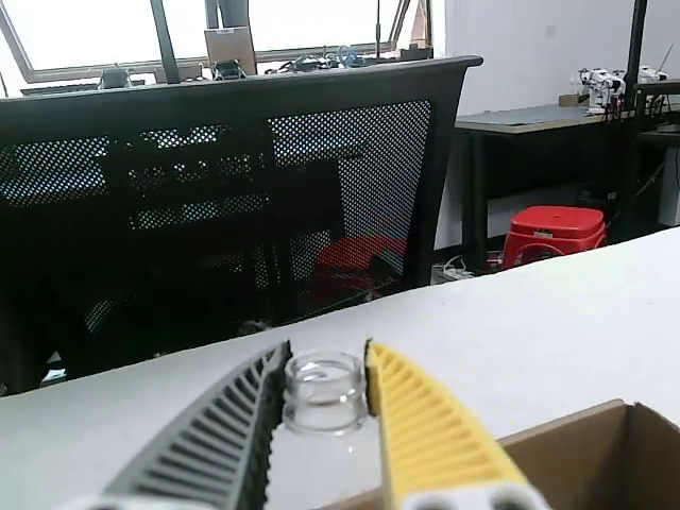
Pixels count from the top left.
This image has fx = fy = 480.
Please tell me whether the spot at pixel [526, 247] or the spot at pixel [509, 316] is farther from the camera.
A. the spot at pixel [509, 316]
B. the spot at pixel [526, 247]
Answer: B
Distance of the spot at pixel [446, 97] from the lens?
A. 0.5 meters
B. 0.3 meters
C. 1.0 meters
Answer: A
How far from the camera would you say the spot at pixel [626, 185] is?
A. 1.7 meters
B. 5.6 meters
C. 3.1 meters
Answer: A
Say the depth of the spot at pixel [507, 92].
A. 2.1 meters
B. 1.5 meters
Answer: A
how far is the spot at pixel [507, 92] from the spot at pixel [526, 247] in real life
A. 1.3 meters
B. 0.8 meters
Answer: B
Please verify whether the lens is less than 0.9 meters from the spot at pixel [624, 150].
A. Yes
B. No
Answer: B
If I'm looking through this camera, how far away is the spot at pixel [573, 56]?
A. 2.1 meters
B. 3.9 meters
C. 7.3 meters
Answer: A
